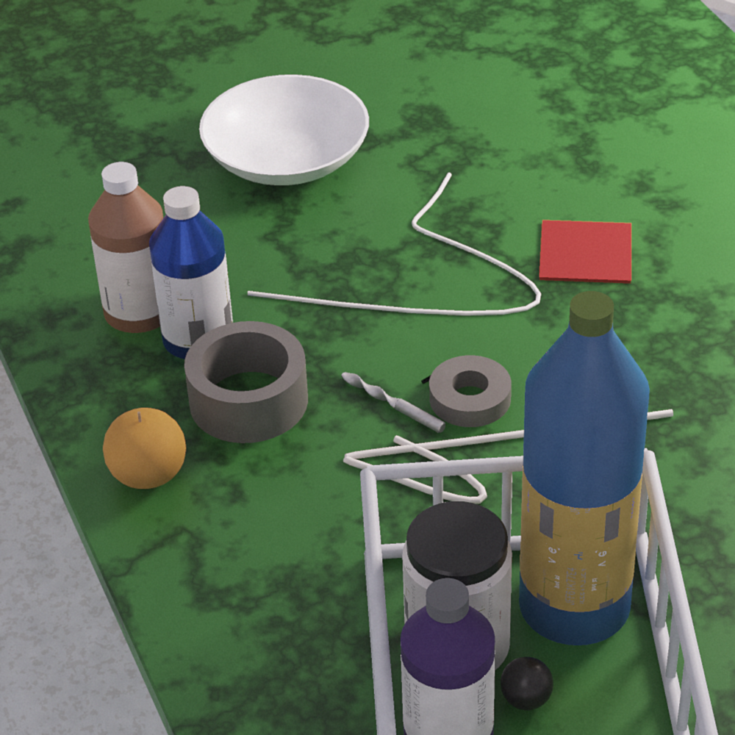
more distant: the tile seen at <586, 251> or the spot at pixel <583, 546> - the tile seen at <586, 251>
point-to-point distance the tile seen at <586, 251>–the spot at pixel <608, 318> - 0.5 m
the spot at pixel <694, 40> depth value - 2.1 m
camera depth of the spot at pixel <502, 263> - 1.9 m
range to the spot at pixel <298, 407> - 1.7 m
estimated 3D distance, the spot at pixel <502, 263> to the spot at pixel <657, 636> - 0.5 m
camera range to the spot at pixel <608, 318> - 1.3 m
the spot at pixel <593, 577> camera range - 1.5 m
